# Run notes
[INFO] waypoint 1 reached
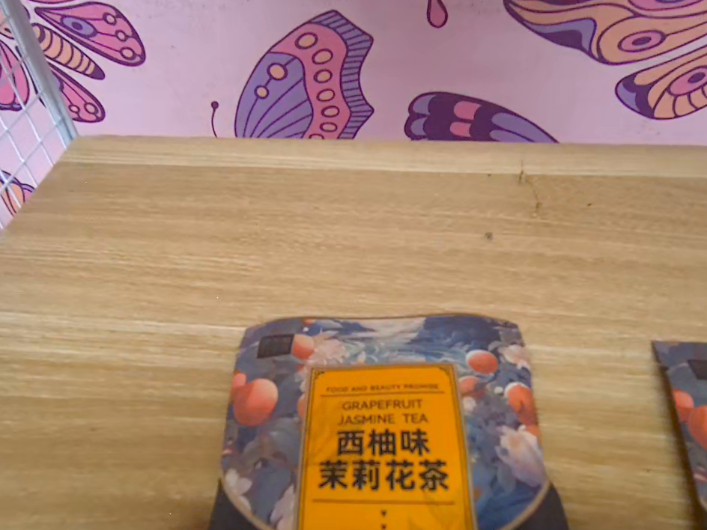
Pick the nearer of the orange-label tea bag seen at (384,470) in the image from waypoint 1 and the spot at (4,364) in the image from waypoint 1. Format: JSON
{"value": "orange-label tea bag seen at (384,470) in the image from waypoint 1"}
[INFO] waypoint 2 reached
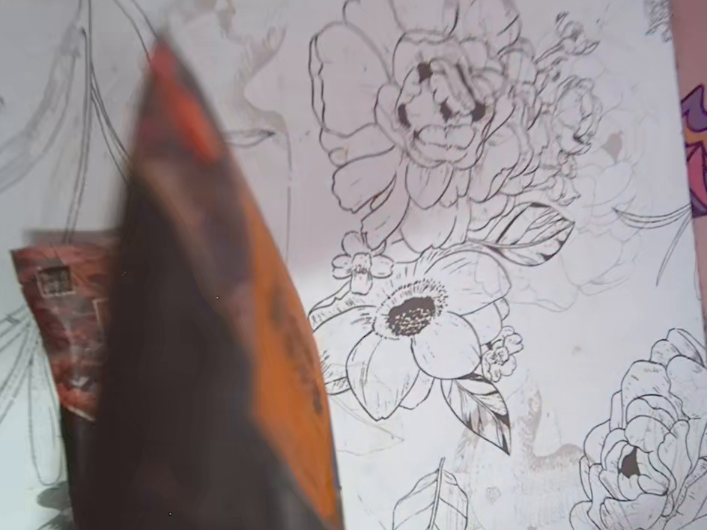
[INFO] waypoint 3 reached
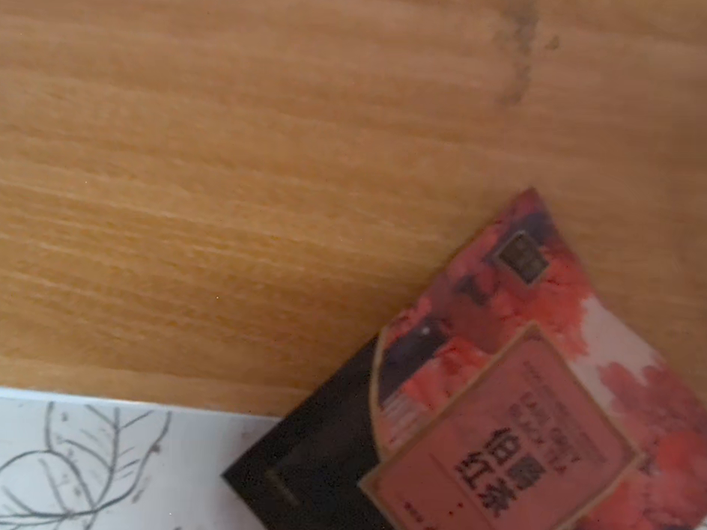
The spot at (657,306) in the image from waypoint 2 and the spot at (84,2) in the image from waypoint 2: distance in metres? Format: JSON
{"value_m": 0.279}
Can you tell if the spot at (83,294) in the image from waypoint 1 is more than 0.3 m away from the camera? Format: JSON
{"value": false}
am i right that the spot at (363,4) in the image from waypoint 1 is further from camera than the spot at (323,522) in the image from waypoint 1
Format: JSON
{"value": true}
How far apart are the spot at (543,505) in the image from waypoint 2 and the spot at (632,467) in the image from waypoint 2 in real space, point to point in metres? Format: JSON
{"value_m": 0.059}
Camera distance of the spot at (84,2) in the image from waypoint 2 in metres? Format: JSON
{"value_m": 0.170}
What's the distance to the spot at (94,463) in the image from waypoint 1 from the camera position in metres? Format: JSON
{"value_m": 0.121}
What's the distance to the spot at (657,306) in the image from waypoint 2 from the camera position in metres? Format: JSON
{"value_m": 0.264}
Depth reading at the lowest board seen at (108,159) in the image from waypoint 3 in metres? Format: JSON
{"value_m": 0.113}
